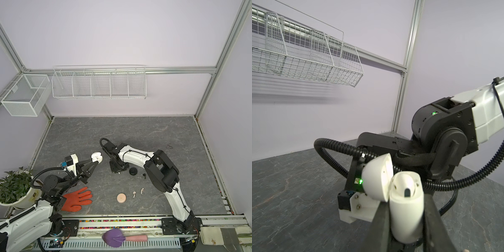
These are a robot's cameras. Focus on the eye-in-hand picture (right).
Query: Depth estimate for the spot at pixel 484,80, please. Report lengths in centimeters. Round it.
Result: Roughly 59cm from the viewpoint.
Query: From this vantage point, how far off is the spot at pixel 461,241 (centimeters)? Round it.
Result: The camera is 31cm from the spot at pixel 461,241.
Query: How far does the spot at pixel 262,197 lie from the point of view of this shot (centimeters)? Round it.
Result: Roughly 39cm.
